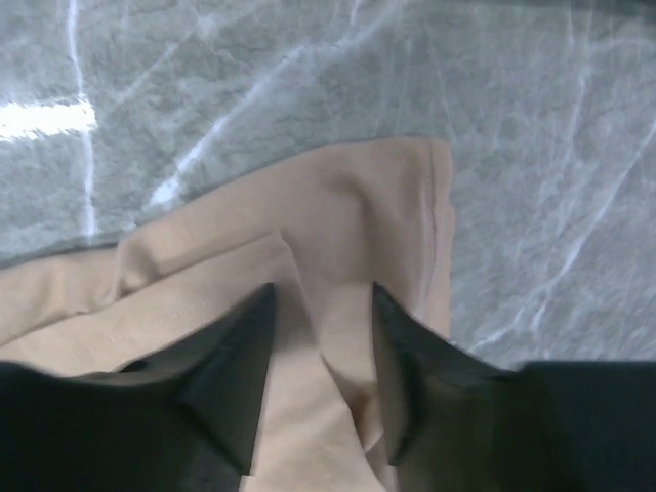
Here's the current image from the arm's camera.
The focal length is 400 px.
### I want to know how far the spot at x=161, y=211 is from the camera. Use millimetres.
158 mm

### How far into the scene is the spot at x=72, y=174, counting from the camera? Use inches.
5.7 in

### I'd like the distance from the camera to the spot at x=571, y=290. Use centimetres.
24.6 cm

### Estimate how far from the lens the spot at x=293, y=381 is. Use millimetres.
179 mm

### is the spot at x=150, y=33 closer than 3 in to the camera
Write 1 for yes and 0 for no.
0

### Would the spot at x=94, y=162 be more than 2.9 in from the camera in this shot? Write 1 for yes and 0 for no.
1

